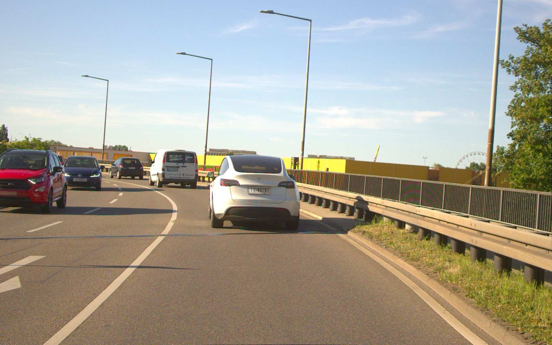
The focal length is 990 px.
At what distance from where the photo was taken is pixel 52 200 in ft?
84.2

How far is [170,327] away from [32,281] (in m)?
3.53

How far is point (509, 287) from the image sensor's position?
1025 centimetres

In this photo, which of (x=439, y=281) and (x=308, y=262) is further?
(x=308, y=262)

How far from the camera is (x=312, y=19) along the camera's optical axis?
49.1 metres

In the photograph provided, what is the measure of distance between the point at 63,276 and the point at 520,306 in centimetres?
600

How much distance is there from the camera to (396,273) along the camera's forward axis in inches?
536

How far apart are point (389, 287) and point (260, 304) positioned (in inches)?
87.8

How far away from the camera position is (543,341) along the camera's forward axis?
7.66 m

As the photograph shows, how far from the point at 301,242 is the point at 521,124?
29.7 feet

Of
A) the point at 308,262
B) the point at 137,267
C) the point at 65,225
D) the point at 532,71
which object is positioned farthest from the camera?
the point at 532,71

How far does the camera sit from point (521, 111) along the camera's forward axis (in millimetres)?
24700

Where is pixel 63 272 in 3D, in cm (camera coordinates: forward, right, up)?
(1293, -277, -135)

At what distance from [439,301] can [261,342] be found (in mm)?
3191

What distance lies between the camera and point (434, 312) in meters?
10.1

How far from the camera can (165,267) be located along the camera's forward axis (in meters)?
13.9

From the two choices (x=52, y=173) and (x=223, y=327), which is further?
(x=52, y=173)

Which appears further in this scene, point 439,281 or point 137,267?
point 137,267

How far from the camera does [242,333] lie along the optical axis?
870 cm

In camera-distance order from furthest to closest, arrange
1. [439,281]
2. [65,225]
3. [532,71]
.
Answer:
1. [532,71]
2. [65,225]
3. [439,281]

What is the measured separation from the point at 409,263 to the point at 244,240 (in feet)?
16.2

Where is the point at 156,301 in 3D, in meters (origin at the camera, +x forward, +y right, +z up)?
(10.53, -1.26, -1.41)

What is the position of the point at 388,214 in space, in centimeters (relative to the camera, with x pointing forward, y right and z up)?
(2004, 232, -92)
